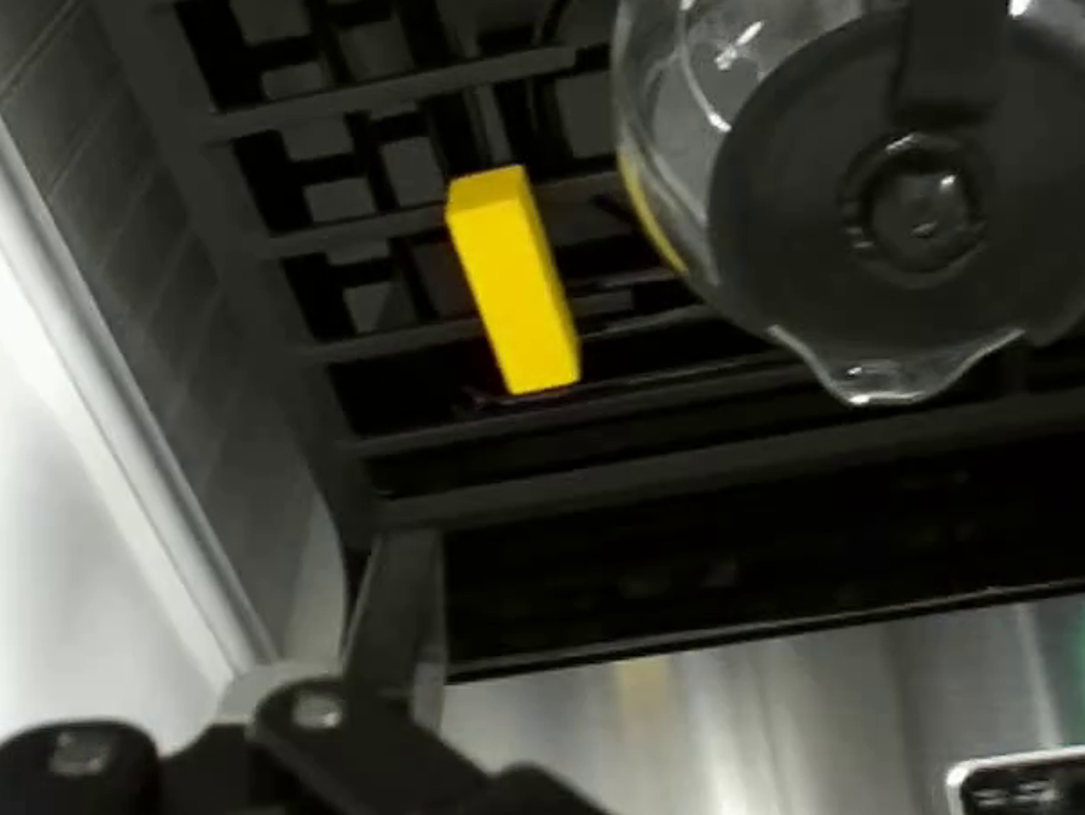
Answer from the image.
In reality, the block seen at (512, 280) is 3.2 centimetres wide.
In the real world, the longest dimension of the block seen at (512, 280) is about 8.6 centimetres.
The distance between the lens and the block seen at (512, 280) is 46.8 centimetres.
